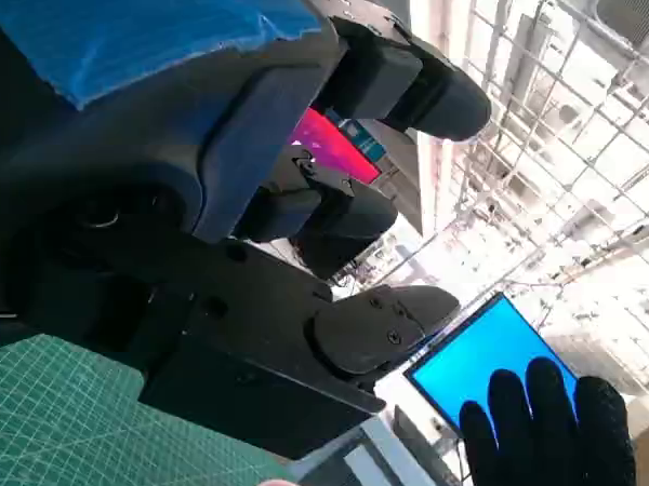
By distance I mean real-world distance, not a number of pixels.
Q: Judging from the image, how far is pixel [48, 381] from pixel [404, 462]?
A: 99.2cm.
Q: Which object lies further away from the lens, pixel [494, 319] or pixel [103, 426]?
A: Pixel [494, 319].
Q: Please estimate how far pixel [103, 426] lies from pixel [491, 308].
A: 104.7cm.
Q: What distance is pixel [257, 458] from the camera at?
A: 52.1cm.
